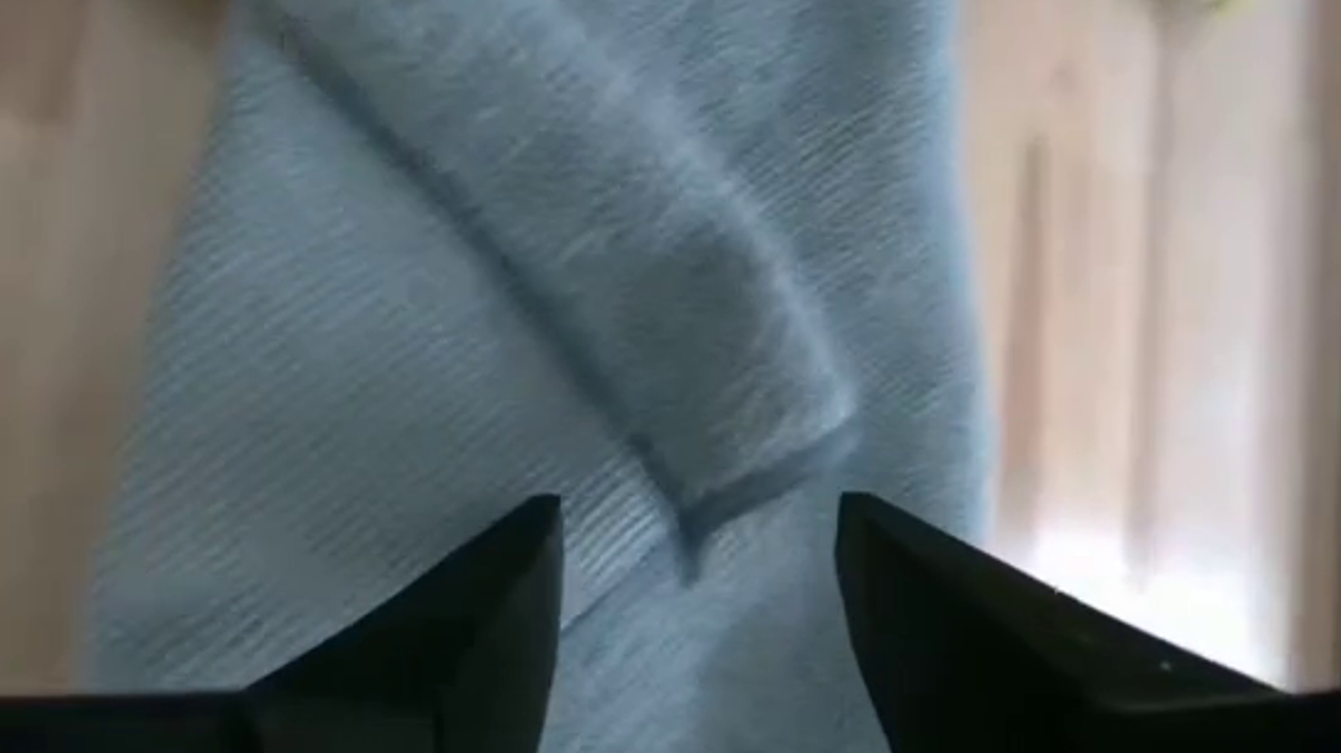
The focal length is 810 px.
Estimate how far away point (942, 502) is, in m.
0.16
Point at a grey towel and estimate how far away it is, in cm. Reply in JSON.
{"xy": [574, 272], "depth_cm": 13.1}
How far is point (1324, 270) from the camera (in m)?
0.24
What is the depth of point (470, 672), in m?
0.07
